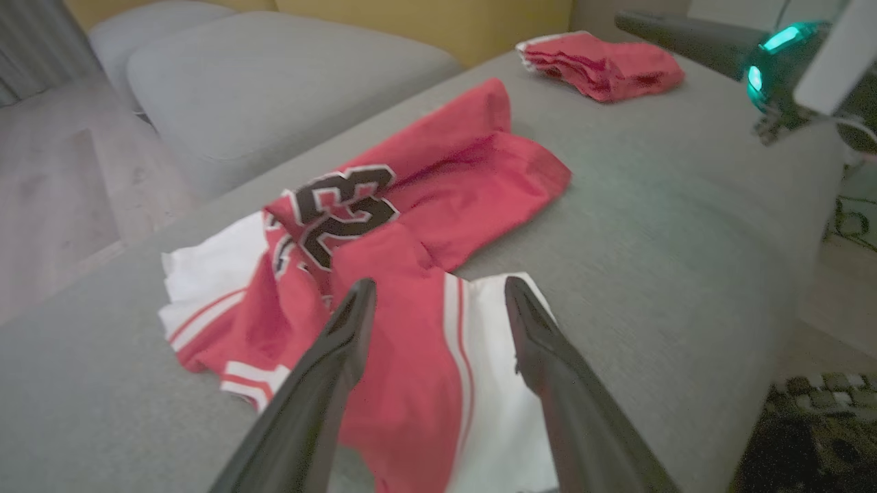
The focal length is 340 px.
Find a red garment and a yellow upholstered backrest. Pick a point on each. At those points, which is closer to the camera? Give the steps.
Red garment: pixel (616, 70), depth: about 39.3 cm
Yellow upholstered backrest: pixel (473, 28), depth: about 70.4 cm
Compare the depths: 39.3 < 70.4
Closer: red garment
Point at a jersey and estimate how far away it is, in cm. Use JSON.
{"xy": [330, 231], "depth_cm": 26.1}
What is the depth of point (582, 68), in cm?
40.6
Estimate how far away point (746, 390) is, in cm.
20.8
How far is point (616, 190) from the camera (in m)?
0.304
